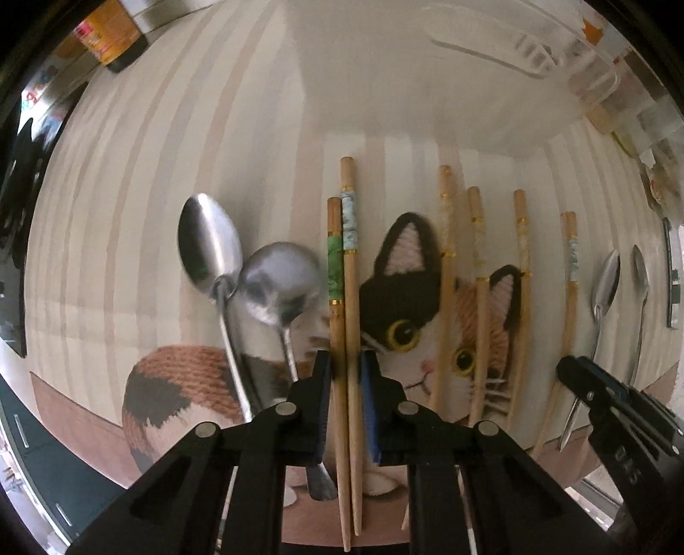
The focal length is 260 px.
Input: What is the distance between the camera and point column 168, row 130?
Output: 13.5 centimetres
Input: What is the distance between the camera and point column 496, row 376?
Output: 13.1 centimetres
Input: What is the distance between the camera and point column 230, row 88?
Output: 13.8 centimetres
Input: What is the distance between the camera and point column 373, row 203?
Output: 13.5 centimetres
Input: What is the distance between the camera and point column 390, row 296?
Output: 13.3 centimetres
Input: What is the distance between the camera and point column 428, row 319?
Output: 13.2 centimetres
